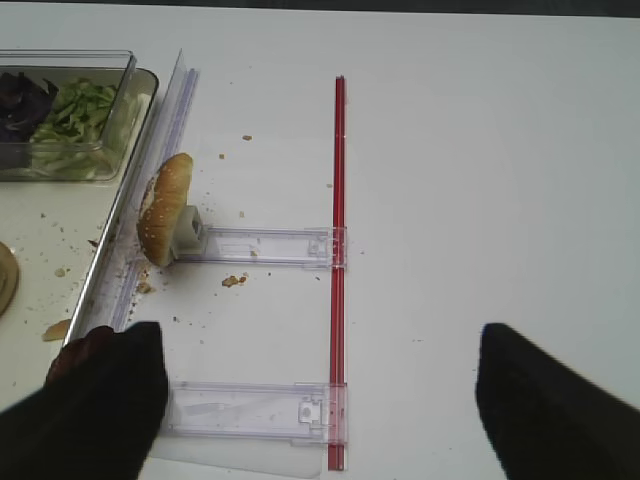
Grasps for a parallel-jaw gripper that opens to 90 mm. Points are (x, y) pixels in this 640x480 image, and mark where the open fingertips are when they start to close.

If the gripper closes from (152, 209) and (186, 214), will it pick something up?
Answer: No

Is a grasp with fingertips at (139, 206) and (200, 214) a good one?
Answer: Yes

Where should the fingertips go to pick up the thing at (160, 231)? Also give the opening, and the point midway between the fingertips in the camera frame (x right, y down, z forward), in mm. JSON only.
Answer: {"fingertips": [[133, 204], [206, 219]], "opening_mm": 57, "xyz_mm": [-113, -10, 360]}

